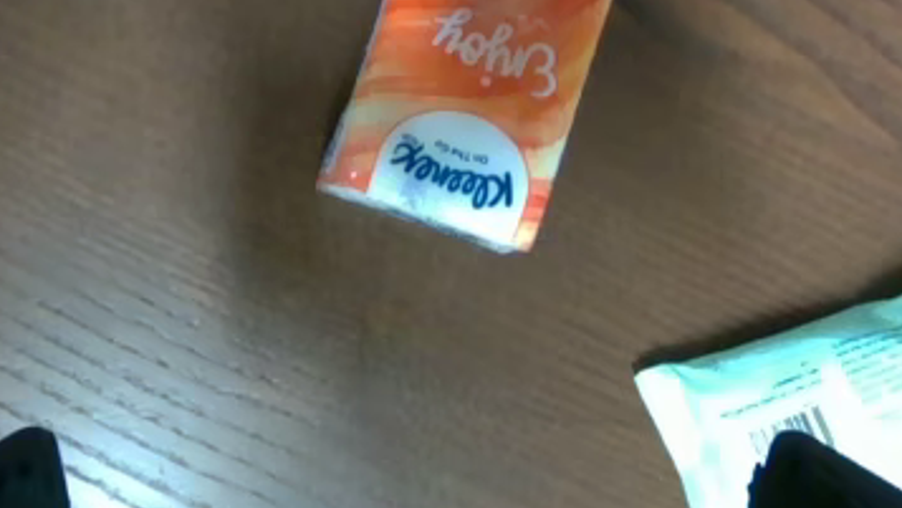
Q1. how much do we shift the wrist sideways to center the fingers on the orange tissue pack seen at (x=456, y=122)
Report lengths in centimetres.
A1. right: 1.3 cm

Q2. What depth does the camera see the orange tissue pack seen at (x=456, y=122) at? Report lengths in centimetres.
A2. ~19.1 cm

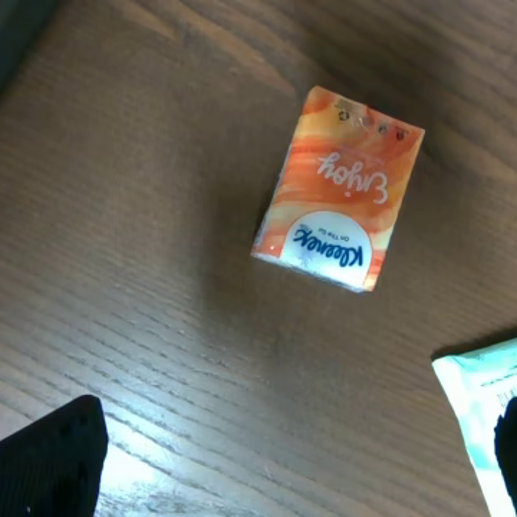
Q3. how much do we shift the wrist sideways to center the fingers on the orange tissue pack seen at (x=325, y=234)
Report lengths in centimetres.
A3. right: 1.2 cm

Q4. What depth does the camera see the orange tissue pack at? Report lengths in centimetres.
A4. ~19.0 cm

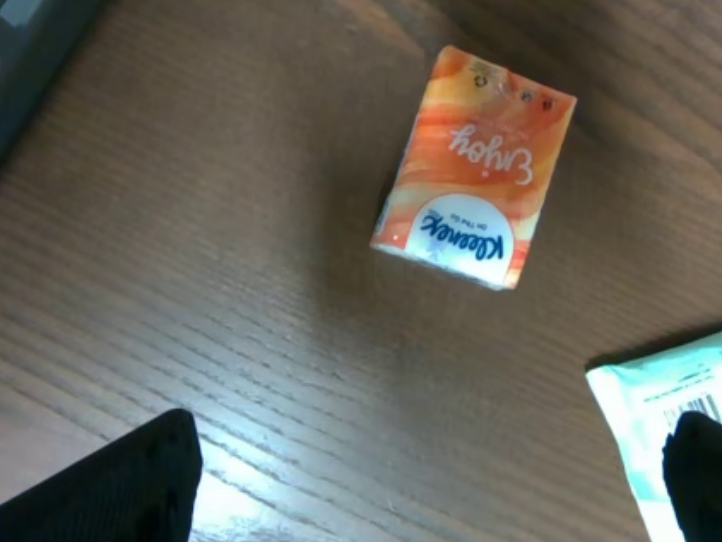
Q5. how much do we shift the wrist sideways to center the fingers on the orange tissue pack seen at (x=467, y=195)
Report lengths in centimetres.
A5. right: 1.4 cm

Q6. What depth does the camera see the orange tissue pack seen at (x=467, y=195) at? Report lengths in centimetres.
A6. ~19.2 cm

